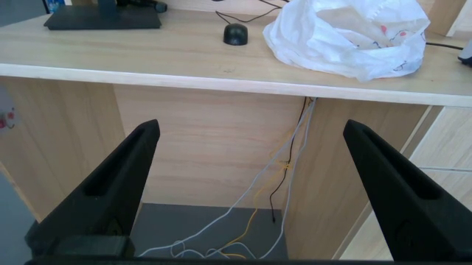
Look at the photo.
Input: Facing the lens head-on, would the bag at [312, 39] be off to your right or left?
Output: left
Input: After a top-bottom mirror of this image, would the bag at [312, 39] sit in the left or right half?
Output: right
